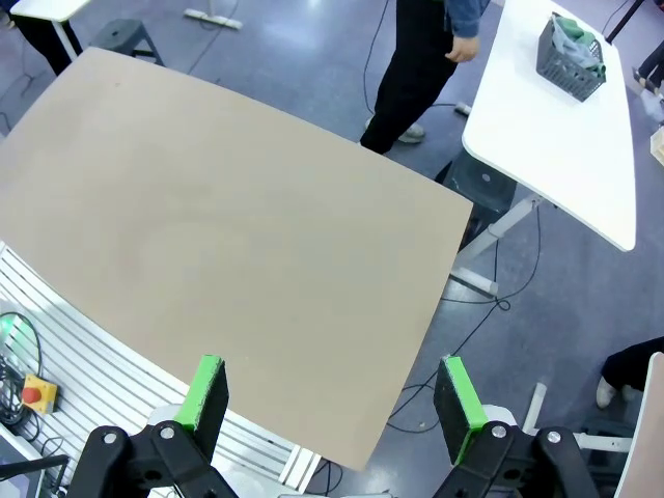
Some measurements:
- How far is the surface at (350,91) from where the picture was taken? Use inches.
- 77.5 in
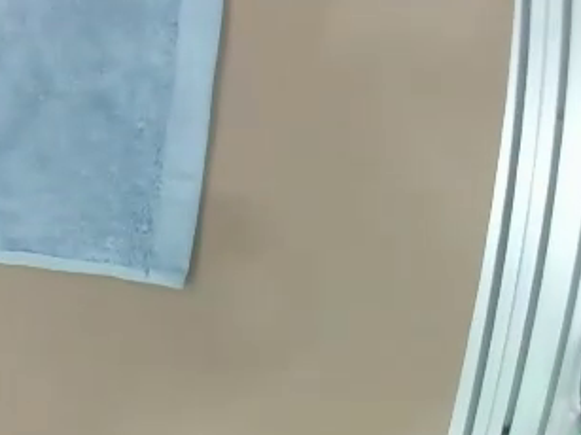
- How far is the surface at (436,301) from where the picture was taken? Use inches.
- 12.9 in
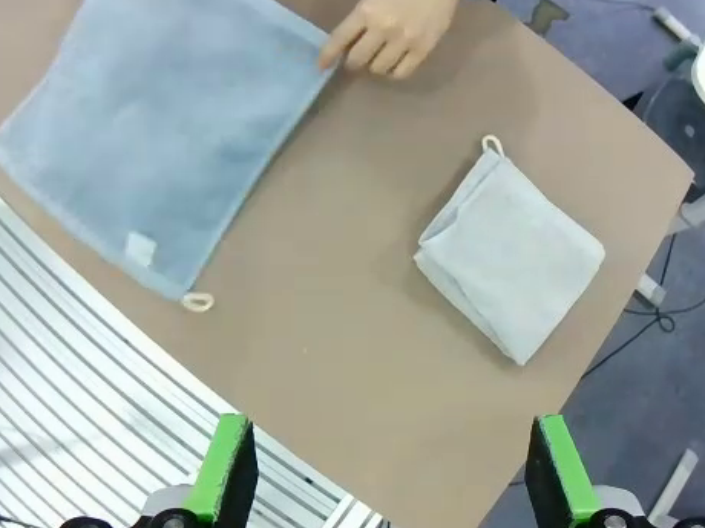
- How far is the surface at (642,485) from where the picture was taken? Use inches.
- 57.4 in
